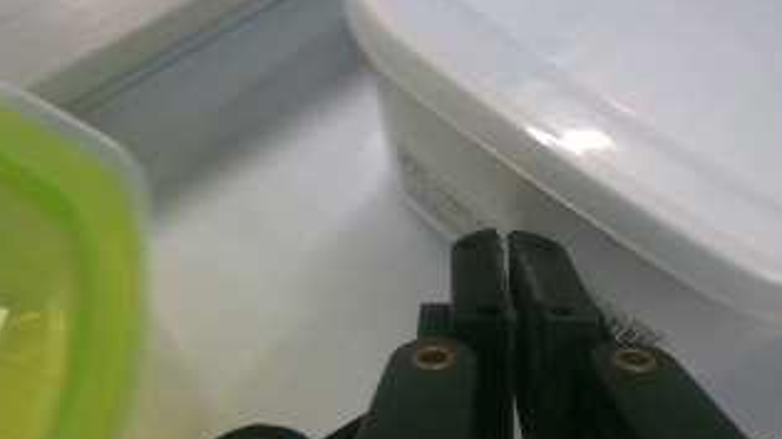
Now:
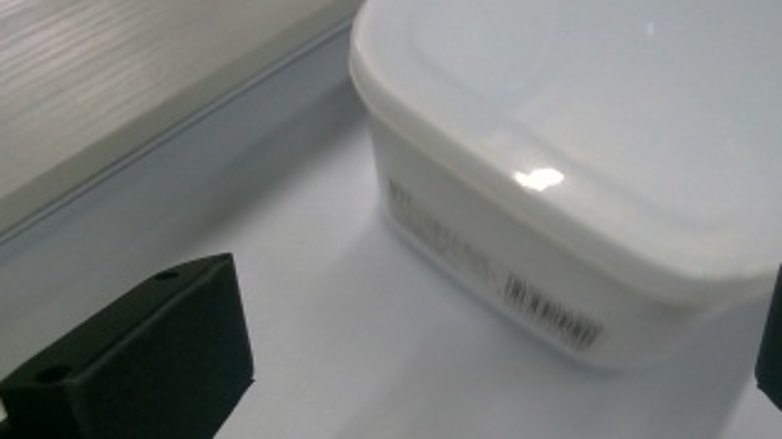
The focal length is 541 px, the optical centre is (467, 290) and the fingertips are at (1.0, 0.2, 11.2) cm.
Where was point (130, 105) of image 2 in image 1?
[106, 28]
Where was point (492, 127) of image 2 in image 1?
[524, 77]
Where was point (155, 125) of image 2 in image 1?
[134, 54]
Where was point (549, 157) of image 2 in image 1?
[593, 114]
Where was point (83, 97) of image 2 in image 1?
[57, 14]
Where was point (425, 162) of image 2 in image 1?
[434, 127]
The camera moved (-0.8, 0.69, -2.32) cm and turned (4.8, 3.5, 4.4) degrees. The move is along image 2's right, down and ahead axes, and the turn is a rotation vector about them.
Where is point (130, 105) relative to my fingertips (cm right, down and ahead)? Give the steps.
Match in image 1: (106, 28)
Lens distortion: small
Corrected for the turn = (106, 28) rotated by (-4.8, -3.5, -4.4) degrees = (52, 101)
Parallax in x = 52 - 130 = -78 px
Pixels from centre = 52 - 467 = -415 px
Depth = (focal length * move right - pixels from centre * move ahead) / parallax = (541 * (-0.8) - (-415) * (-2.32)) / (-78) = (-432.8 - 962.8) / (-78) = -1395.6 / (-78) = 17.9 cm
Right of the camera: about -11.3 cm
Down from the camera: about -6.2 cm
From the fingertips = (right, down, depth) - fingertips = (-11.3, -6.2, 17.9) - (1.0, 0.2, 11.2) = (-12.3, -6.4, 6.7) cm
Would the fingertips close on that exact spot? no
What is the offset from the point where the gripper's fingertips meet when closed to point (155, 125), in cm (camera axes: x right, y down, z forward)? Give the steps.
Match in image 1: (134, 54)
Lens distortion: small
Corrected for the turn = (134, 54) rotated by (-4.8, -3.5, -4.4) degrees = (82, 125)
Parallax in x = 82 - 155 = -73 px
Pixels from centre = 82 - 467 = -385 px
Depth = (focal length * move right - pixels from centre * move ahead) / parallax = (541 * (-0.8) - (-385) * (-2.32)) / (-73) = (-432.8 - 893.2) / (-73) = -1326 / (-73) = 18.2 cm
Right of the camera = (x - centre x) * depth / focal length = (155 - 467) * 18.2 / 541 = -10.5 cm
Down from the camera = (y - centre y) * depth / focal length = (125 - 290) * 18.2 / 541 = -5.6 cm
From the fingertips = (right, down, depth) - fingertips = (-10.5, -5.6, 18.2) - (1.0, 0.2, 11.2) = (-11.5, -5.8, 7.0) cm
Would the fingertips close on that exact spot? no
